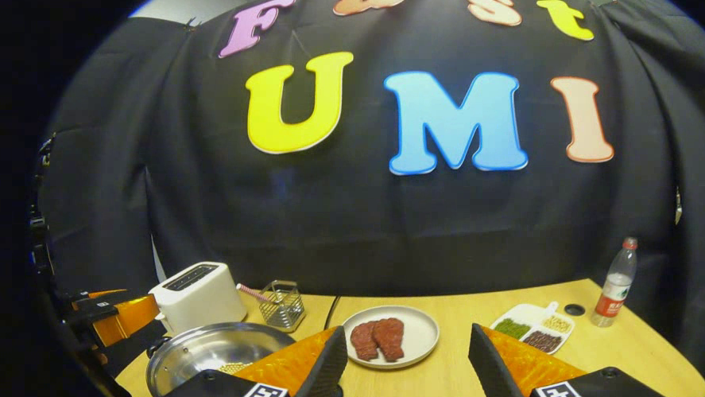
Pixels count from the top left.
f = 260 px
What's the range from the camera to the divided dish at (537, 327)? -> 13.9 in
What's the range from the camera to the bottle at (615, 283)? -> 10.5 in
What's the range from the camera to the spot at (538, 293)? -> 19.6 in
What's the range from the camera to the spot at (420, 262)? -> 25.4 in
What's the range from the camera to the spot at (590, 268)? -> 19.7 in
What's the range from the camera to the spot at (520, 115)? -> 21.1 in
